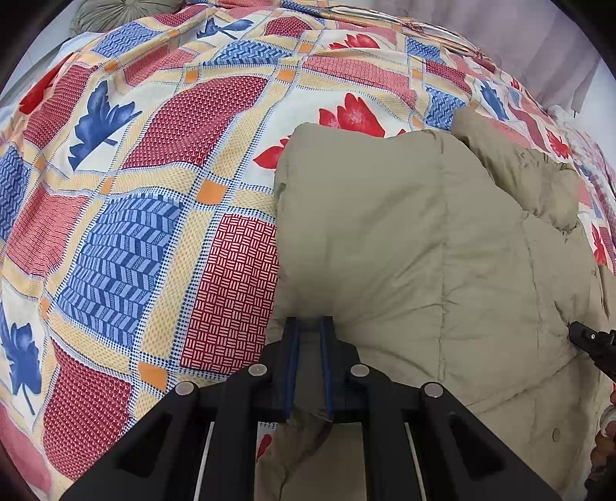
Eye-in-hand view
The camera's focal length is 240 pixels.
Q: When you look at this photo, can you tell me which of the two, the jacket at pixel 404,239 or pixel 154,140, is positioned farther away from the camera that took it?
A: Pixel 154,140 lies farther out.
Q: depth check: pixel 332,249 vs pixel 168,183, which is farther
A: Pixel 168,183 is more distant.
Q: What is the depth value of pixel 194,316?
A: It's roughly 11.4 centimeters from the lens.
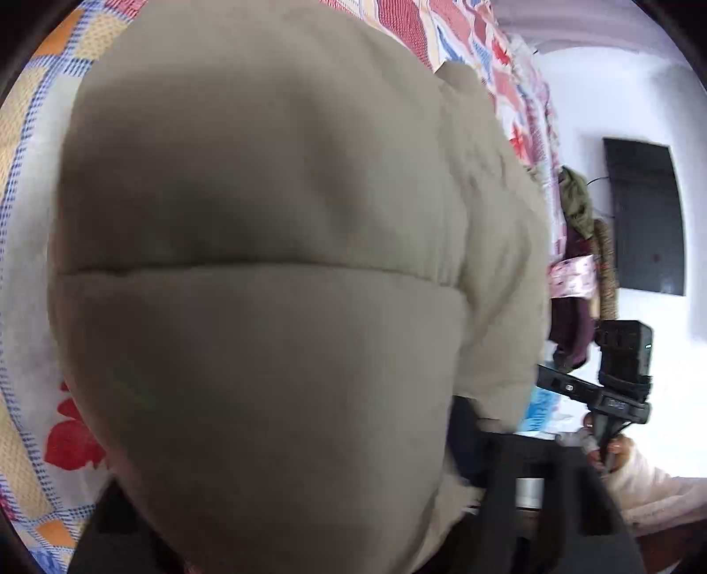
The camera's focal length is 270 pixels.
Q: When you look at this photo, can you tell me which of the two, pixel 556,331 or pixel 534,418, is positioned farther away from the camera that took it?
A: Pixel 534,418 lies farther out.
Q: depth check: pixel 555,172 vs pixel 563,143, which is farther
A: Pixel 563,143 is more distant.
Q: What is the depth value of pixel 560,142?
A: It's roughly 78.4 centimeters from the lens.
